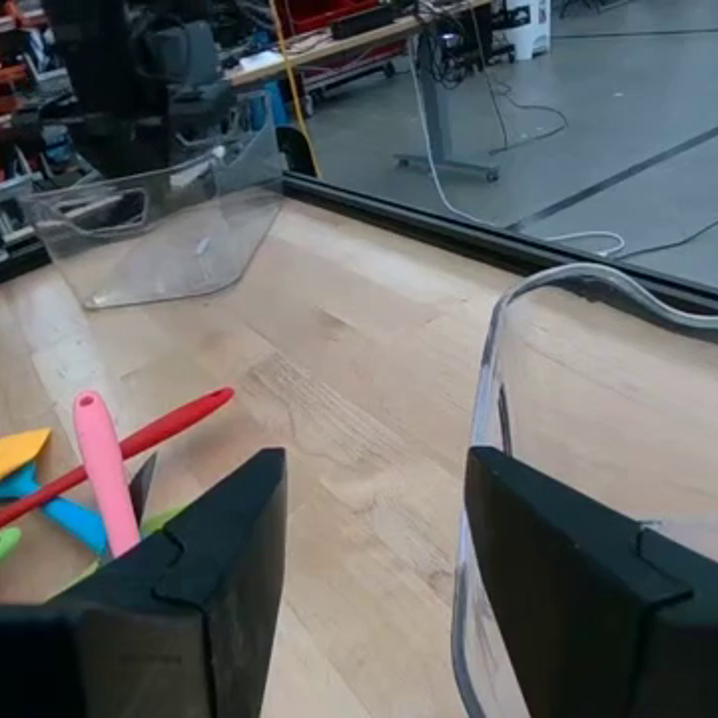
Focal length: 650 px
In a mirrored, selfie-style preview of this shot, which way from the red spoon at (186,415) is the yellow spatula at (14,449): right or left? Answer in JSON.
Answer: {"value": "right"}
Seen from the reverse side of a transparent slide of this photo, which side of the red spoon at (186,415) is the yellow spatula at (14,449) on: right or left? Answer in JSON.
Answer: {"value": "right"}
